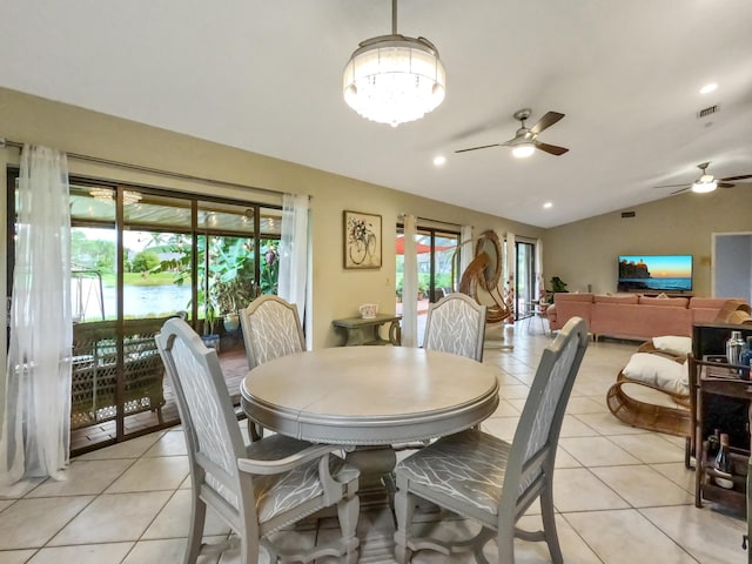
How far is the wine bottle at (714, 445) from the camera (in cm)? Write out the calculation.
Edges: (715, 431), (712, 460)
Actual size ~ 16.2 cm
Size in pixels = sqrt((715 - 712)**2 + (460 - 431)**2) = 29 px
Focal length ~ 370 px
Depth = focal length * actual size / size in pixels = 370 * 16.2 / 29 = 206.7 cm
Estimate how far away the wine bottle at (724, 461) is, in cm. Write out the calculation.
Edges: (720, 433), (726, 489)
Actual size ~ 28.9 cm
Size in pixels = sqrt((726 - 720)**2 + (489 - 433)**2) = 56 px
Depth = focal length * actual size / size in pixels = 370 * 28.9 / 56 = 190.9 cm
